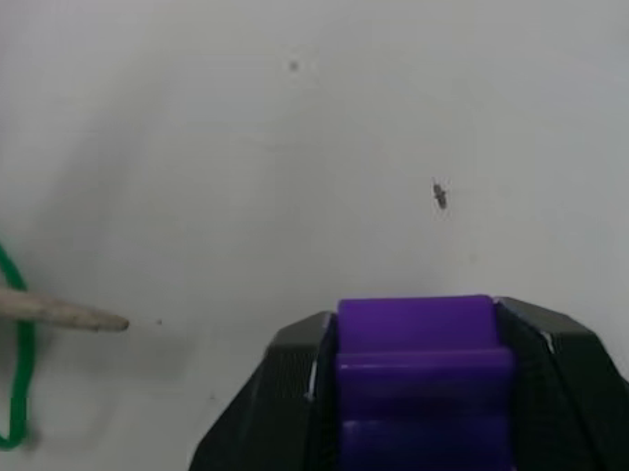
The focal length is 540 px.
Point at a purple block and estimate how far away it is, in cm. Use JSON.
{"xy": [416, 386], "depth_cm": 8.1}
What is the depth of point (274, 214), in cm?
12.7
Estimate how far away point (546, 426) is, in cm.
6.9
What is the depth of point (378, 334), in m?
0.087
